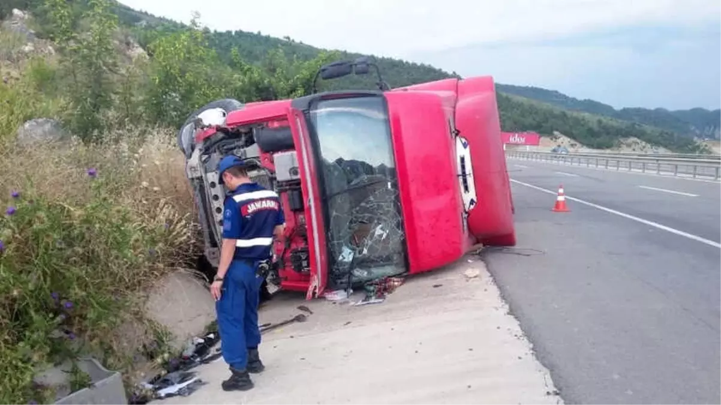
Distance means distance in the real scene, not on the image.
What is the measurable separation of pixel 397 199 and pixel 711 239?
4846mm

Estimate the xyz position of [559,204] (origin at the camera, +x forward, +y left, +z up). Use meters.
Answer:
(13.30, -3.76, -0.05)

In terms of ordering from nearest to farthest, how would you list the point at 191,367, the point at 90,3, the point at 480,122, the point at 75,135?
the point at 191,367, the point at 480,122, the point at 75,135, the point at 90,3

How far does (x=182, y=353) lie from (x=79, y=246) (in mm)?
1681

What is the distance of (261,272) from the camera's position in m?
5.25

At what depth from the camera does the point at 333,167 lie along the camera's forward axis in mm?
6930

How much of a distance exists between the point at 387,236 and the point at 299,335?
60.8 inches

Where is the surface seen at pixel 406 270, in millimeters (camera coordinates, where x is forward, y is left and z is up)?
(7297, -474, -700)

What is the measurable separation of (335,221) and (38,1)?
2342 centimetres

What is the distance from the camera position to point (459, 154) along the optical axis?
778 centimetres

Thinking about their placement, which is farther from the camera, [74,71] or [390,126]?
[74,71]

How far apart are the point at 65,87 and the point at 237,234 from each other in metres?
7.95

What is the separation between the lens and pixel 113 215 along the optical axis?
16.0 ft

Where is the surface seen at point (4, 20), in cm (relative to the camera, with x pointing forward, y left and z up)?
(2639, 1330, 679)

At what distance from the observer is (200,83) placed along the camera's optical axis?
14250 mm

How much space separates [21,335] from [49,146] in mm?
3574

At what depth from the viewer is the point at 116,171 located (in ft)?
25.5

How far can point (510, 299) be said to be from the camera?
6309 millimetres

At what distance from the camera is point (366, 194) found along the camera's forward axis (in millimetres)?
7078

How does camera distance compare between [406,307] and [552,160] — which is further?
[552,160]

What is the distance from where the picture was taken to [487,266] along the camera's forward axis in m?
7.93

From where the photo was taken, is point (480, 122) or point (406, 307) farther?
point (480, 122)

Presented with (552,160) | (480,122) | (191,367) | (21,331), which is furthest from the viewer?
(552,160)
